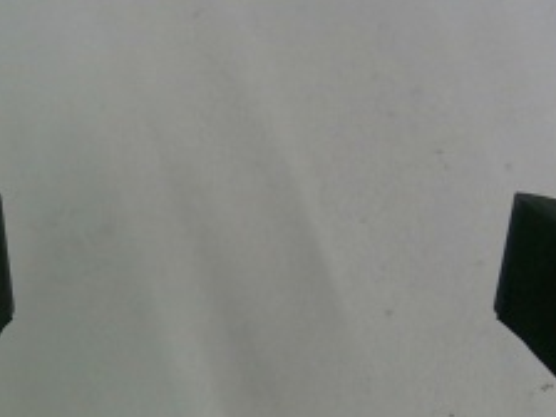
depth from camera for the point at column 274, row 209
In millimetres, please.
=> 187
How far away does the point at column 107, row 83 sit from the point where this was shot (millimetres)?
=> 183
How far away does the point at column 376, row 304 sit from the point where this was shot (millimetres)?
=> 190
How far away from the viewer does the point at column 423, row 313 sit (millimetres)?
=> 192
